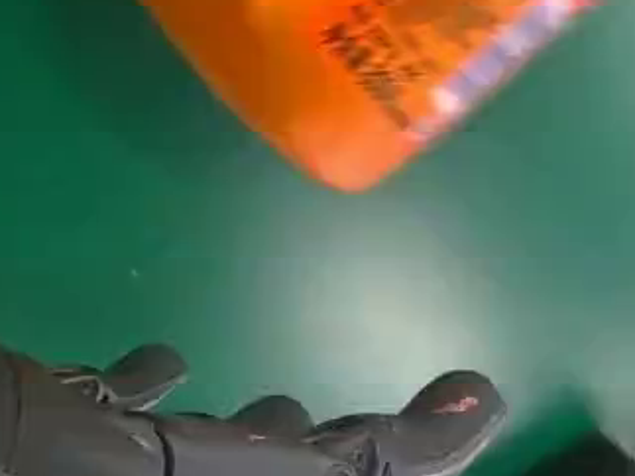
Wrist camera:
**How far does the spot at (270, 380) lie from the point of view of this shot? Answer in a sentence.**
From the viewpoint of this photo, the spot at (270, 380) is 37.5 cm away.

**Camera distance of the spot at (71, 63)? Answer in a sentence.**
From where the picture was taken, the spot at (71, 63) is about 21.0 cm away.

**Please tell me the depth of the spot at (146, 65) as seen from the camera. Answer in a sentence.**
The estimated depth of the spot at (146, 65) from the camera is 22.1 cm.

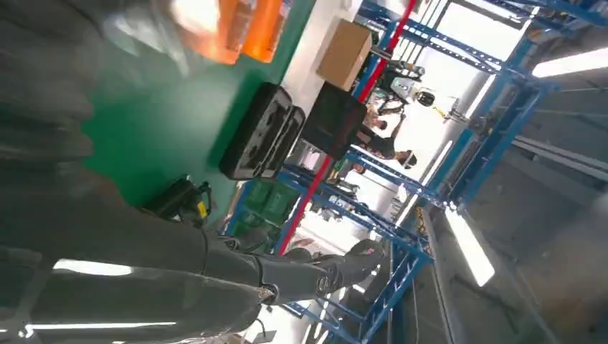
**How far does the spot at (244, 138) lie from the point of view of this shot? Answer in a sentence.**
From the viewpoint of this photo, the spot at (244, 138) is 74.0 cm away.

**Camera distance of the spot at (187, 216)? Answer in a sentence.**
From where the picture was taken, the spot at (187, 216) is about 57.8 cm away.

**Please tell me the depth of the spot at (272, 225) as seen from the camera. Answer in a sentence.**
The estimated depth of the spot at (272, 225) from the camera is 318.8 cm.

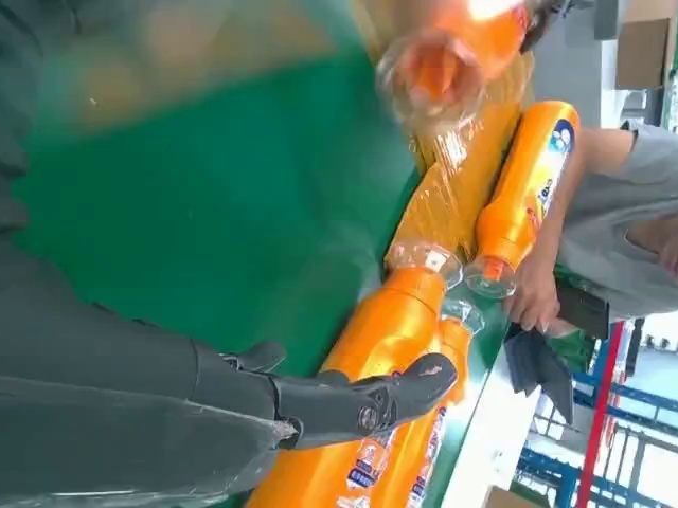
**How far does the spot at (46, 105) lie from the point of view of this shot? Answer in a sentence.**
From the viewpoint of this photo, the spot at (46, 105) is 18.1 cm away.

**Camera distance of the spot at (131, 157)? Answer in a sentence.**
From where the picture was taken, the spot at (131, 157) is about 21.3 cm away.

**Please tell me the depth of the spot at (90, 82) as seen from the camera. Answer in a sentence.**
The estimated depth of the spot at (90, 82) from the camera is 19.3 cm.

